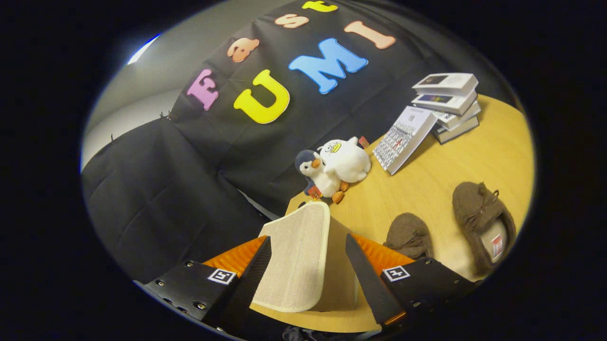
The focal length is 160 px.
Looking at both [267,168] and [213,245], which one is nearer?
[213,245]

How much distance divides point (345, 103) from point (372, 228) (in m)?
0.694

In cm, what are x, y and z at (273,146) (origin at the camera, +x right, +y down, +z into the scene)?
(-21.1, -21.1, 91.9)

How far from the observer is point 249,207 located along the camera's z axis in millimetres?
1073

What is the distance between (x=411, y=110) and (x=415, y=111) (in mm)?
40

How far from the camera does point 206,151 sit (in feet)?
3.171

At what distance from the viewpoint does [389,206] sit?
374 mm

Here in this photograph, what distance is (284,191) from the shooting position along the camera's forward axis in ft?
3.563

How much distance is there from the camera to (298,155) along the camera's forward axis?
57.1cm

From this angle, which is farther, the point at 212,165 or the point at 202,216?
the point at 212,165

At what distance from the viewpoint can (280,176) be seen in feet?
3.360

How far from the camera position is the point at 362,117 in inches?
29.16

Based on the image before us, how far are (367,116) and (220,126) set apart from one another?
92.2 cm

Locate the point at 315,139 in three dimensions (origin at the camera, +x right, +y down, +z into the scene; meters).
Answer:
(0.043, -0.239, 0.860)

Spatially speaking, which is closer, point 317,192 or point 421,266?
point 421,266

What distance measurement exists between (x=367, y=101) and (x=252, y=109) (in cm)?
65.5

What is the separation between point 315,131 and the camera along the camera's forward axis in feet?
2.742
